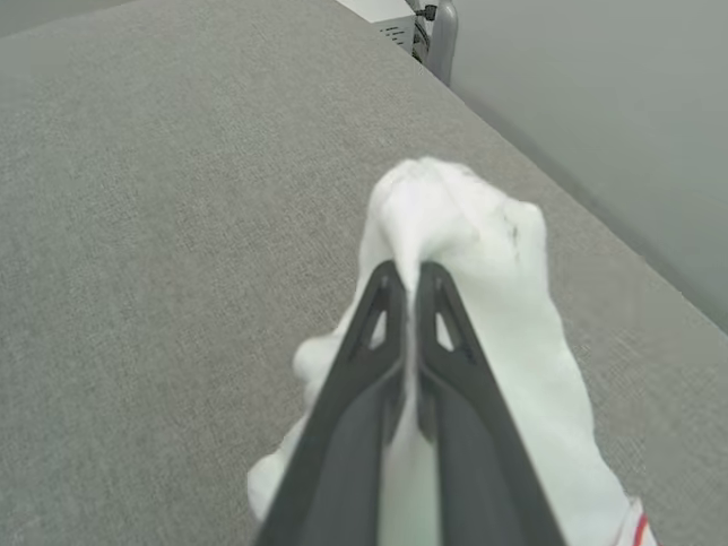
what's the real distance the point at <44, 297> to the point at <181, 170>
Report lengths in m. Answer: 0.109 metres
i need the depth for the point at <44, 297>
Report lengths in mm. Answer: I'd estimate 305 millimetres.
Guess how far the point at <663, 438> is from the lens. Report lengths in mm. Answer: Its depth is about 269 millimetres.
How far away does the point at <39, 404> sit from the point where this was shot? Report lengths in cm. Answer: Approximately 27.3 centimetres.
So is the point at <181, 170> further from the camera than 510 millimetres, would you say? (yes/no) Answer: No
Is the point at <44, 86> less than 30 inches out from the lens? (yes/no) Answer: Yes
